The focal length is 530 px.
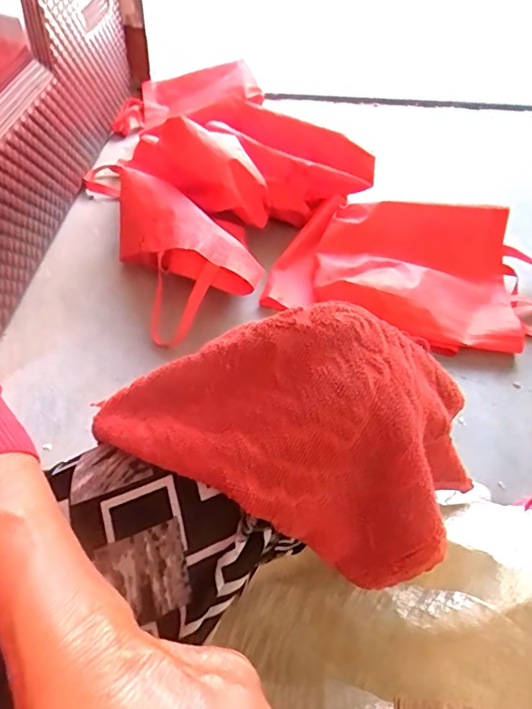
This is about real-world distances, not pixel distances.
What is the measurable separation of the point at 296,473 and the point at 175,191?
862 mm

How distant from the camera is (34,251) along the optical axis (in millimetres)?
1024

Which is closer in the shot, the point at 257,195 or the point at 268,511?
the point at 268,511

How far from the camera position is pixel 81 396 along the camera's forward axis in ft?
2.87

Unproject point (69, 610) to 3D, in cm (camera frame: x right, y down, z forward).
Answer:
(-8.0, 10.4, 21.6)

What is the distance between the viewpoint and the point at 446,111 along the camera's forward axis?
1975 mm

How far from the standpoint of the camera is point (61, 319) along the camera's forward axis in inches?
38.46

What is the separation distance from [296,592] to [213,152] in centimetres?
86.0

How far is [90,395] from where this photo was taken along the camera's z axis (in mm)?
874

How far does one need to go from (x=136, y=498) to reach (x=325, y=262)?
82.2 cm

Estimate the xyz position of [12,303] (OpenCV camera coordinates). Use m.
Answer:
(-0.452, -0.091, 0.945)

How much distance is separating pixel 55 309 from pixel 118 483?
2.445ft

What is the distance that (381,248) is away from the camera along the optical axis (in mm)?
1137

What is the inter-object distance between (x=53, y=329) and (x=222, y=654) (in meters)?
0.84

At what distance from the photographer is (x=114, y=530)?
1.058ft

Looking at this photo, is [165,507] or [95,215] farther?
[95,215]

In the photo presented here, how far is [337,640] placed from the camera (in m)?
0.40

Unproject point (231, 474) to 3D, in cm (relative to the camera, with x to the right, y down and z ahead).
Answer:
(-1.9, 6.8, 30.0)

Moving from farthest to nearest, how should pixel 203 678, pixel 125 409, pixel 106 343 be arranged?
pixel 106 343, pixel 125 409, pixel 203 678

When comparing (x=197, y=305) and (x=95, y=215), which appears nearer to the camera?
(x=197, y=305)

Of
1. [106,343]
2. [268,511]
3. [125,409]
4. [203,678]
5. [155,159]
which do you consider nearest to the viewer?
[203,678]

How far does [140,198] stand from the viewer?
1.05m

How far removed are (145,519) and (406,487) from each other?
0.520 ft
